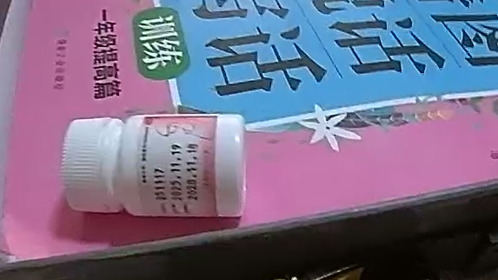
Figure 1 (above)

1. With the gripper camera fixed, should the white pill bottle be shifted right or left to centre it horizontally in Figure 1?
right
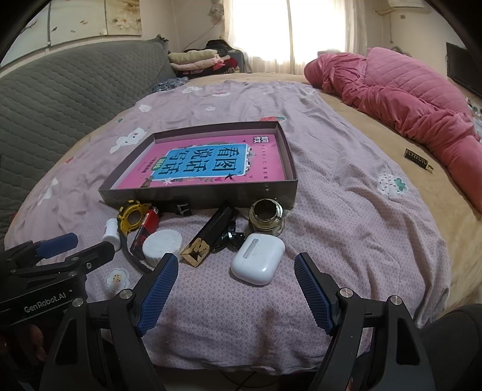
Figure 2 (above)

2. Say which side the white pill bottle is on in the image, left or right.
left
